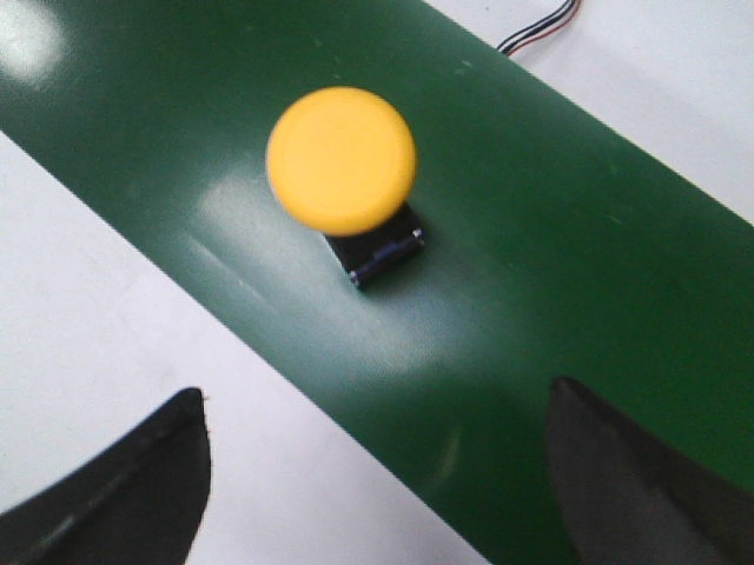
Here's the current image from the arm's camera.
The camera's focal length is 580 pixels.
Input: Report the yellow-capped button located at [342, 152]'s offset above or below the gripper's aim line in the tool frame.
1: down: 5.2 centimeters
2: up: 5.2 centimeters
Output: 2
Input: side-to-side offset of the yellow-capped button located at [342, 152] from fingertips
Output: Left: 0.9 centimeters.
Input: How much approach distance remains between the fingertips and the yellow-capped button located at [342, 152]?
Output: 1.9 centimeters.
